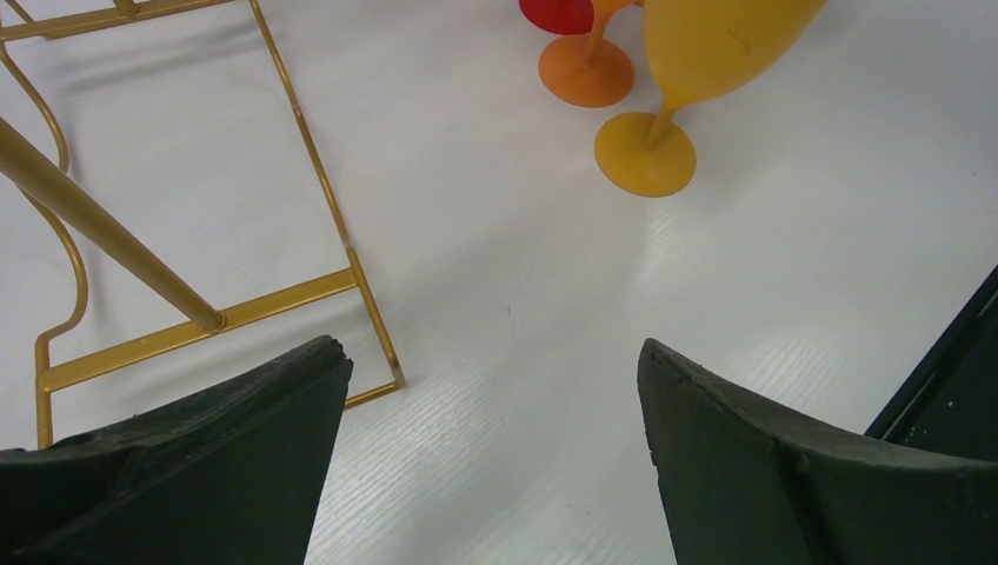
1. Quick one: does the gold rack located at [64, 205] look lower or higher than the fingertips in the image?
higher
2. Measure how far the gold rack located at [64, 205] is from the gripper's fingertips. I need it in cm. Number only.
13.1
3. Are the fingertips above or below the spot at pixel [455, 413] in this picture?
above
